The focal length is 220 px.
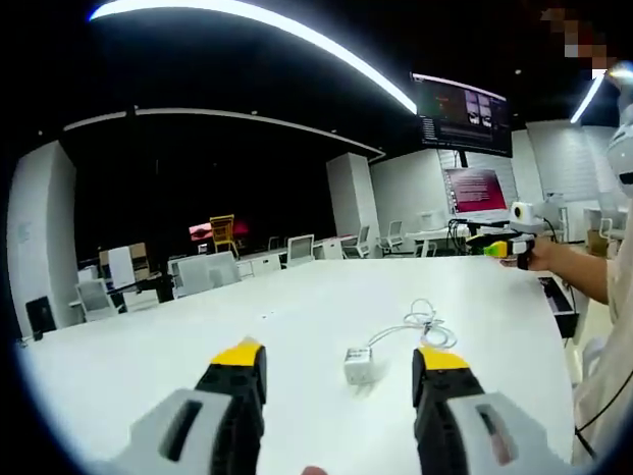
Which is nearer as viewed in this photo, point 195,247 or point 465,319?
point 465,319

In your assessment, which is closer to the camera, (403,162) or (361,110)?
(361,110)

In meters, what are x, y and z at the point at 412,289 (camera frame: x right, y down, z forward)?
(0.250, 0.137, 0.512)

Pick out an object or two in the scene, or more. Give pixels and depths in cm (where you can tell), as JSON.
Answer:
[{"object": "white table", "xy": [146, 352]}, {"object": "white cable", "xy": [419, 325]}, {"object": "charger adapter", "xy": [358, 366], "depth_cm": 21.4}]

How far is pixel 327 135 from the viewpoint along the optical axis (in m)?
3.258

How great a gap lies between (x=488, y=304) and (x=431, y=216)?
218.5 centimetres

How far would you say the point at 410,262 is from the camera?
842 millimetres

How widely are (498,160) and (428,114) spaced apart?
401.1cm

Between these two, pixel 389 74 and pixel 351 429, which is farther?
pixel 389 74

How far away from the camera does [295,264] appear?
2819mm

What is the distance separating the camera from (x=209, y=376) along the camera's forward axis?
0.070 meters

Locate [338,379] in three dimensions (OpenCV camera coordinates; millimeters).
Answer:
(26, 185, 236)

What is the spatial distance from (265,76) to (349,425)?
283.0cm

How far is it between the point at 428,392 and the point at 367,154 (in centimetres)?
507.7

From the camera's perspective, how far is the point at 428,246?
2.277 m

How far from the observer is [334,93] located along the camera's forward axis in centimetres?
254.1

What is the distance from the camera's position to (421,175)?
4.145 m

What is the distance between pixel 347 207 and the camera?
4.288 meters
